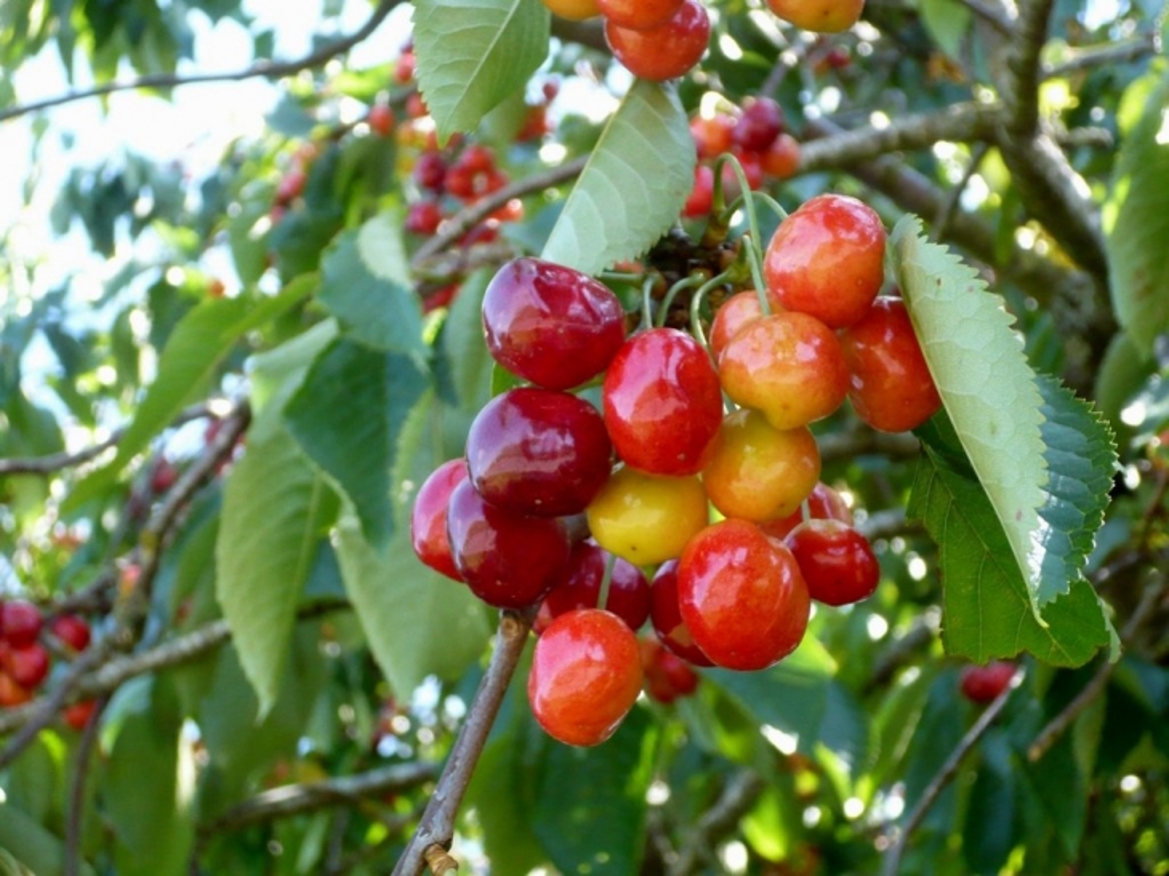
width check, the pale yellow-red cherry at [761, 468] vs 27 millimeters: is it wider
(A) No (B) Yes
-> A
width check, the dark red cherry at [538, 452] vs 9 millimeters: is it wider
(A) No (B) Yes
-> B
width check, the cherry at [742, 596] vs 9 millimeters: is it wider
(A) No (B) Yes
-> B
What's the depth to the cherry at [742, 596]?
(A) 243 millimeters (B) 430 millimeters
-> A
